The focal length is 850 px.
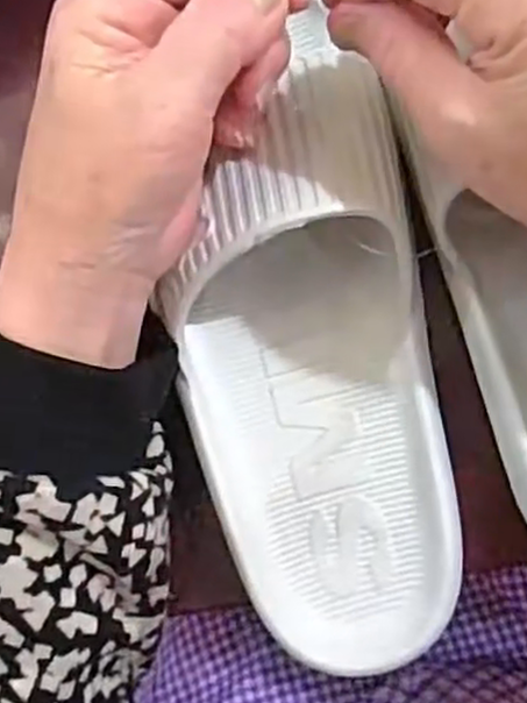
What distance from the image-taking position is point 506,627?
52.7 centimetres

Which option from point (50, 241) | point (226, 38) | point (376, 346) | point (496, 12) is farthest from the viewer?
point (376, 346)

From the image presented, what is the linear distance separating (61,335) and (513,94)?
0.150 m

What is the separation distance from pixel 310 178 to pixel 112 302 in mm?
75

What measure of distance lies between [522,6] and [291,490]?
19.3 cm

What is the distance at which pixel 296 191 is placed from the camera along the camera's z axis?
27.3cm

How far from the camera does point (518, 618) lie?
0.526 m

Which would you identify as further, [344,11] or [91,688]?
[91,688]

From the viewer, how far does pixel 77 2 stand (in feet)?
0.767

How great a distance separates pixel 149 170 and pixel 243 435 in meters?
0.122

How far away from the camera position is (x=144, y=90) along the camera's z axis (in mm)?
228

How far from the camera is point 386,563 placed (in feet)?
1.041

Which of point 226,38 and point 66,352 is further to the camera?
point 66,352

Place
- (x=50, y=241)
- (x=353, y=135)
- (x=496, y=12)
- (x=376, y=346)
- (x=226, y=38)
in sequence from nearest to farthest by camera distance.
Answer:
(x=496, y=12) → (x=226, y=38) → (x=50, y=241) → (x=353, y=135) → (x=376, y=346)

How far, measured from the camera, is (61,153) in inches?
9.47

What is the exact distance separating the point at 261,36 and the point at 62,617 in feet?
0.637

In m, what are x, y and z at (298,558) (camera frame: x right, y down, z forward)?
(0.013, 0.076, 0.322)

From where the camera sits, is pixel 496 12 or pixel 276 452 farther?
pixel 276 452

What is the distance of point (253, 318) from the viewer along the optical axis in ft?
1.091

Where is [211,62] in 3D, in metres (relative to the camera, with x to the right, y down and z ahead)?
(-0.014, -0.079, 0.227)

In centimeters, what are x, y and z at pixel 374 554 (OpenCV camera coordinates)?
(4.1, 7.5, 31.9)

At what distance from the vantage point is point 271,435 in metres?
0.324

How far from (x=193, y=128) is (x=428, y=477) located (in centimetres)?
15.3
